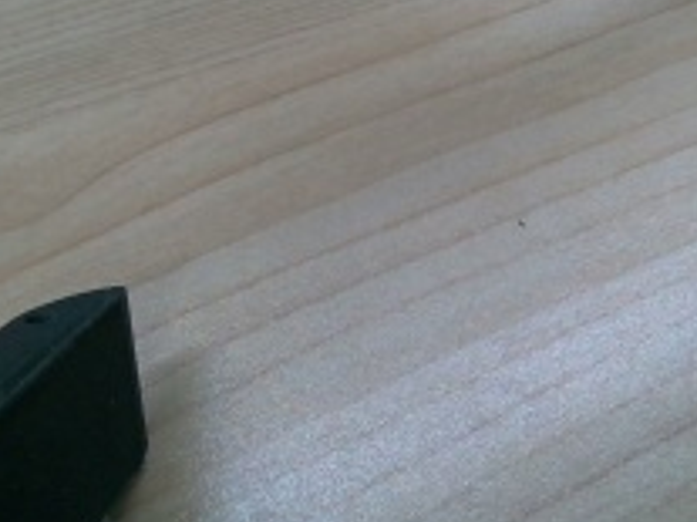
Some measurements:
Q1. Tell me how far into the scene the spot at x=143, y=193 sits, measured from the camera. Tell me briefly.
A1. The camera is 5.9 cm from the spot at x=143, y=193.

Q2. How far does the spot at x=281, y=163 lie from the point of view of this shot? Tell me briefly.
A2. Close to 6.0 cm.

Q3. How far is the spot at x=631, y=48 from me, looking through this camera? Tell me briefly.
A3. Maybe 6.3 cm.

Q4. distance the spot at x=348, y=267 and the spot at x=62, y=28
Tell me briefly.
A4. Around 3.6 cm.

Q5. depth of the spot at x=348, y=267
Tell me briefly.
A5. Maybe 5.5 cm.

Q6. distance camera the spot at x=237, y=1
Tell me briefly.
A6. About 6.8 cm from the camera.

